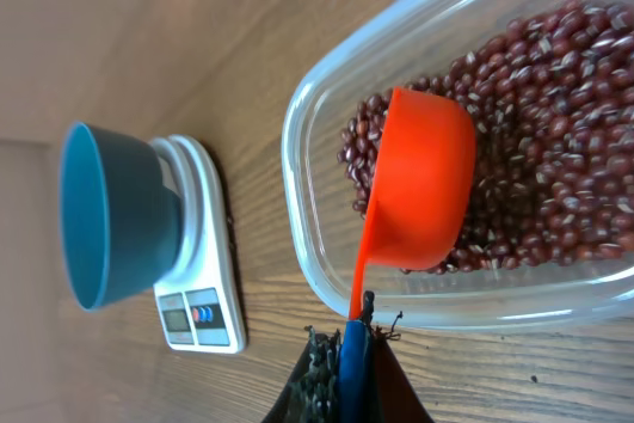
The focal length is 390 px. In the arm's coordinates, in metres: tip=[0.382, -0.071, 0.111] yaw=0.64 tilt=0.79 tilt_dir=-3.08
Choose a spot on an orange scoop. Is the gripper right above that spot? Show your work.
Orange scoop: pixel (425, 161)
Going straight down, the gripper lands at: (462, 309)
Error right in the picture ≈ 0.000 m
Error up in the picture ≈ 0.050 m
Picture right, in the arm's axes = (cos(yaw), sin(yaw)) = (cos(0.64), sin(0.64)) = (0.802, 0.597)
Picture up, in the arm's axes = (-sin(yaw), cos(yaw)) = (-0.597, 0.802)
Move = error right × picture right + error up × picture up = 0.000 × (0.802, 0.597) + 0.050 × (-0.597, 0.802) = (-0.030, 0.040) m
Target = tip + move = (0.382, -0.071) + (-0.030, 0.040) = (0.352, -0.031) m
Length of the move = √((-0.030)² + 0.040²) = 0.050 m
Lined up (within 0.02 m)? 0.050 ≥ 0.02, so no
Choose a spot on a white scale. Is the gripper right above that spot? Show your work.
White scale: pixel (197, 298)
Going straight down, the gripper lands at: (462, 309)
Error right in the picture ≈ -0.300 m
Error up in the picture ≈ -0.056 m (as if seen from straight overhead; perspective puts the point's pixel above the landing spot)
Picture right, in the arm's axes = (cos(yaw), sin(yaw)) = (cos(0.64), sin(0.64)) = (0.802, 0.597)
Picture up, in the arm's axes = (-sin(yaw), cos(yaw)) = (-0.597, 0.802)
Move = error right × picture right + error up × picture up = -0.300 × (0.802, 0.597) + (-0.056) × (-0.597, 0.802) = (-0.207, -0.224) m
Target = tip + move = (0.382, -0.071) + (-0.207, -0.224) = (0.175, -0.295) m
Length of the move = √((-0.207)² + (-0.224)²) = 0.305 m
Lined up (within 0.02 m)? 0.305 ≥ 0.02, so no
